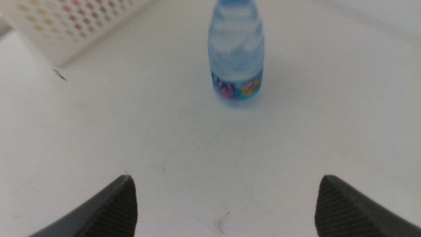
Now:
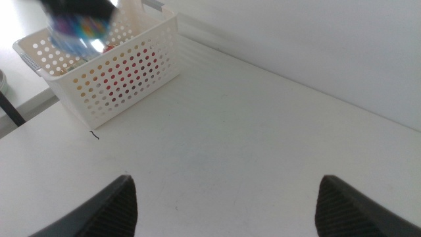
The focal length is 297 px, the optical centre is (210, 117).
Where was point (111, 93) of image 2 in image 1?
[73, 17]
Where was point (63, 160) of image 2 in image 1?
[22, 106]
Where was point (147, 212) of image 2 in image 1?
[128, 170]
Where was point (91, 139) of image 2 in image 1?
[55, 79]
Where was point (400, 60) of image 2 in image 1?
out of view
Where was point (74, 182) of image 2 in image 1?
[36, 133]
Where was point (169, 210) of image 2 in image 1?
[155, 167]
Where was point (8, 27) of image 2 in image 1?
out of view
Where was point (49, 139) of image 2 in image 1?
[3, 80]
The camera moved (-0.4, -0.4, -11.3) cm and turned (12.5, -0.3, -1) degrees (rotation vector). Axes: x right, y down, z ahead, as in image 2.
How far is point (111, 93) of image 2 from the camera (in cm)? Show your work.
Same point in image 1: (73, 17)
Lens distortion: small
With the camera's turn undone = (73, 17) rotated by (-12.5, 0.3, 1) degrees = (82, 83)
Disparity in x = 82 - 111 = -29 px
Pixels from centre = 82 - 210 = -128 px
Depth = (focal length × move right - pixels from centre × move ahead) / disparity = (297 × (-0.4) - (-128) × (-11.3)) / (-29) = (-118.8 - 1446.4) / (-29) = -1565.2 / (-29) = 54.0 cm
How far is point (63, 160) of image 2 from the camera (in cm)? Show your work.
Same point in image 1: (22, 106)
Lens distortion: small
With the camera's turn undone = (22, 106) rotated by (-12.5, 0.3, 1) degrees = (21, 168)
Disparity in x = 21 - 63 = -42 px
Pixels from centre = 21 - 210 = -189 px
Depth = (focal length × move right - pixels from centre × move ahead) / disparity = (297 × (-0.4) - (-189) × (-11.3)) / (-42) = (-118.8 - 2135.7) / (-42) = -2254.5 / (-42) = 53.7 cm
